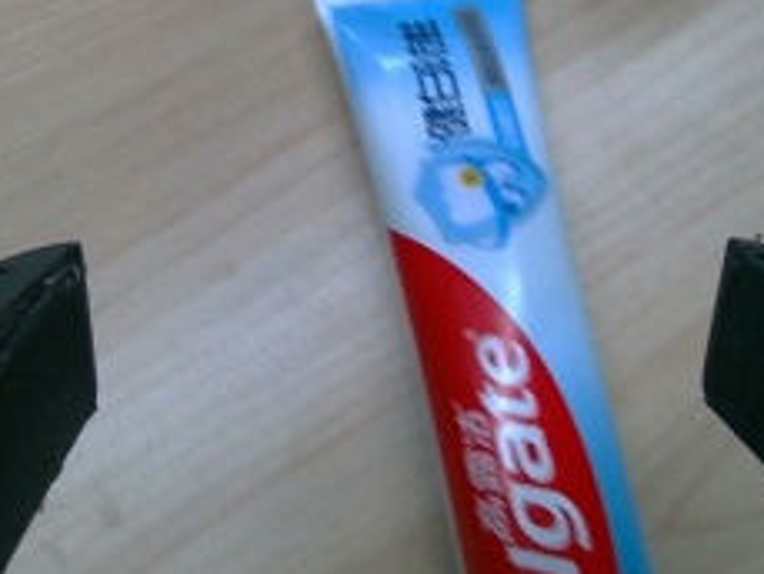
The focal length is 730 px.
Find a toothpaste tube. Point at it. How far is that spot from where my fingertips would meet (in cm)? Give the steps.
Where the fingertips would meet: at (382, 282), depth: about 11.4 cm
Toothpaste tube: at (425, 31), depth: about 19.5 cm
Ahead = object depth - fingertip depth = 19.5 - 11.4 = 8.1 cm
Right of the fingertips: about 1.9 cm
Down from the fingertips: about -6.2 cm
Total distance = sqrt(ahead^2 + right^2 + down^2) = sqrt(8.1^2 + 1.9^2 + (-6.2)^2) = 10.4 cm
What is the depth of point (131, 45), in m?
0.221
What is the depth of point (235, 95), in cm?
21.2
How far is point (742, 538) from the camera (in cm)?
16.5
